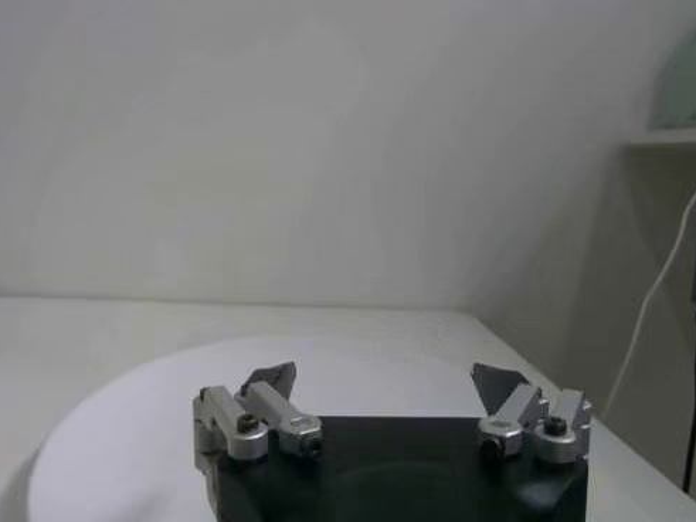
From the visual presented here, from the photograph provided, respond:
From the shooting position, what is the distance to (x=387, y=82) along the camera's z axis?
621mm

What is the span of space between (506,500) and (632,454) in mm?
324

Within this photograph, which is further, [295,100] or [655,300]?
[655,300]

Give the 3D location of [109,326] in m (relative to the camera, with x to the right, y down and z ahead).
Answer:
(-0.272, 0.075, 0.538)

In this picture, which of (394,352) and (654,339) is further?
(654,339)

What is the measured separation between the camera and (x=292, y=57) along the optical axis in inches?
23.41

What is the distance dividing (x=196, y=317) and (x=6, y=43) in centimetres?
38.5

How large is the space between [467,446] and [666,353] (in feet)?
2.77

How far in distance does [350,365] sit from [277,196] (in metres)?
0.27

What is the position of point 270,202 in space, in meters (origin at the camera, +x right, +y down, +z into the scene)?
(-0.105, -0.079, 0.631)

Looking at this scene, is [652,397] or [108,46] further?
[652,397]

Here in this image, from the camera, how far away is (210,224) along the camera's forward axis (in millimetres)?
625

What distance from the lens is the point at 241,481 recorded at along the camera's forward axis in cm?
13.0

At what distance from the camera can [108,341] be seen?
19.61 inches

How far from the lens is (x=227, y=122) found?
0.60 metres

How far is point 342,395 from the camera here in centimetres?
41.3

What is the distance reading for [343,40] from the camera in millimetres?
600

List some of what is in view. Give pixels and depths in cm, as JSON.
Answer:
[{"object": "white plate", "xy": [145, 417], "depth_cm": 33.6}]
